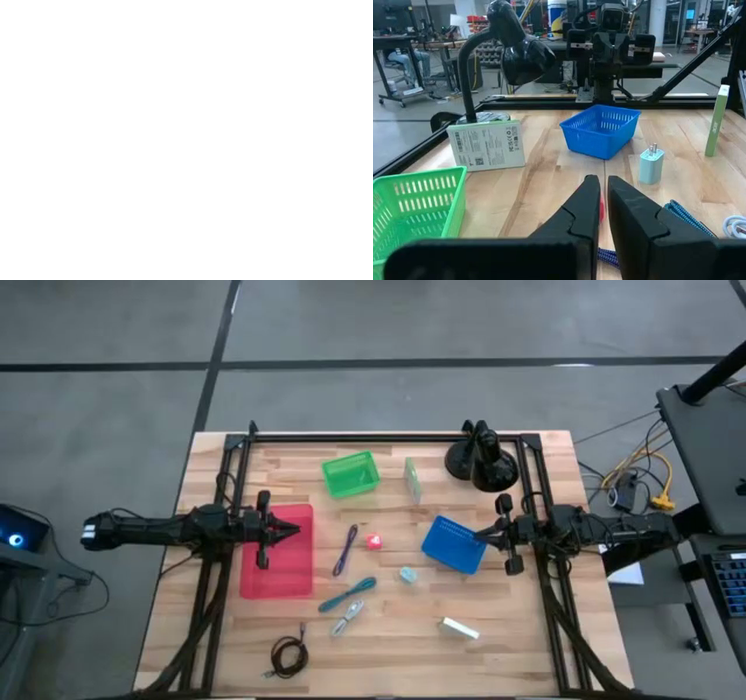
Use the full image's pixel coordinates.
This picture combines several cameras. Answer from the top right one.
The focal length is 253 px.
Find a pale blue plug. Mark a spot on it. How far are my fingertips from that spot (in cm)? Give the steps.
Where the fingertips would meet: at (603, 186), depth ≈ 11.0 cm
Pale blue plug: at (651, 165), depth ≈ 38.5 cm
Forward = object depth - fingertip depth = 38.5 - 11.0 = 27.5 cm
Right of the fingertips ≈ 9.9 cm
Down from the fingertips ≈ 1.5 cm
Distance = √(forward² + right² + down²) = √(27.5² + 9.9² + 1.5²) = 29.3 cm
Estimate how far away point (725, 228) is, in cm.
30.0
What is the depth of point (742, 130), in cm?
58.2
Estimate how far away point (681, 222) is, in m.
0.066
